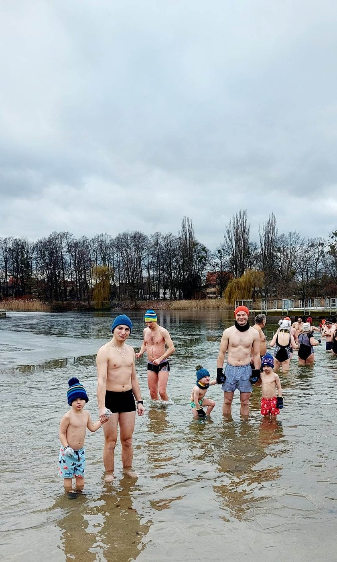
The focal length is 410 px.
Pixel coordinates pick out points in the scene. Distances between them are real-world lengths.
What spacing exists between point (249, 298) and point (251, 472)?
45439 millimetres

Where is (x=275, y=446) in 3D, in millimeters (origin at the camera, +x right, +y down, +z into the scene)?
(1508, 2325, 5789)

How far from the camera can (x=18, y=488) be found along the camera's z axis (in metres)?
4.63

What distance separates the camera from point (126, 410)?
4.72 metres

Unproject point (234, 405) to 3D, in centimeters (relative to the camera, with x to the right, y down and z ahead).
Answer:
(131, 248, 817)

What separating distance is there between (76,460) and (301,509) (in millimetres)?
2326

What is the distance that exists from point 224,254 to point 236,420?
235 ft

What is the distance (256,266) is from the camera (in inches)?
2603

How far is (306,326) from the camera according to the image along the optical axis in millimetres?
12953

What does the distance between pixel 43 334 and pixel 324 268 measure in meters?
51.0

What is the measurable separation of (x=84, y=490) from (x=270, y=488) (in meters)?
2.04

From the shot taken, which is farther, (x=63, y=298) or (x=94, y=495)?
(x=63, y=298)

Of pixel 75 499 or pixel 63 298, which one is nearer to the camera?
pixel 75 499

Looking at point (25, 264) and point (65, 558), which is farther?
point (25, 264)

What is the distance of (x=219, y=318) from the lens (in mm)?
38000

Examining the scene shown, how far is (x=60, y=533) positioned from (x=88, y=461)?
1724 millimetres

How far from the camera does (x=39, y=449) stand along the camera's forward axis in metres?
5.80

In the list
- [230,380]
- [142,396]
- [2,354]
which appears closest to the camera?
[230,380]

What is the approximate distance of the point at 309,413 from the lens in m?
7.43

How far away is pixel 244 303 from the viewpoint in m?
49.3

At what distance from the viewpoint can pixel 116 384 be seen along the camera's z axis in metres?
4.72

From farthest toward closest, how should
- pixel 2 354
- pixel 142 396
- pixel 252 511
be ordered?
1. pixel 2 354
2. pixel 142 396
3. pixel 252 511

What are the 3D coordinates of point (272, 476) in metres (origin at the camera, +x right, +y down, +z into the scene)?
(1.21, 2.28, 4.79)
